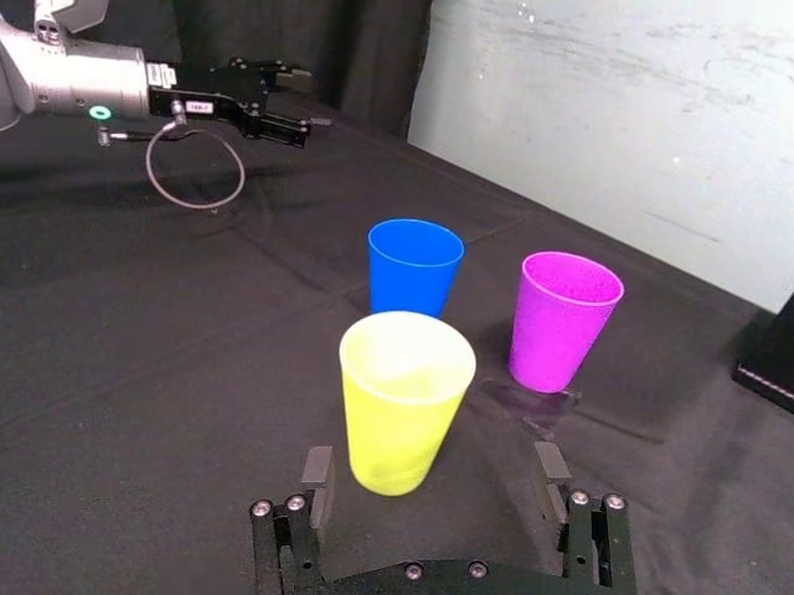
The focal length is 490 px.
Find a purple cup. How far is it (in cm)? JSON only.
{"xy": [568, 327], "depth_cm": 29.5}
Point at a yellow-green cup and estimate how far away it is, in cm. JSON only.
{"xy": [410, 366], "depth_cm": 26.6}
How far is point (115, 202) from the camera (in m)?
0.479
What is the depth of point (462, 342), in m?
0.241
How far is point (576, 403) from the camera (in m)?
0.333
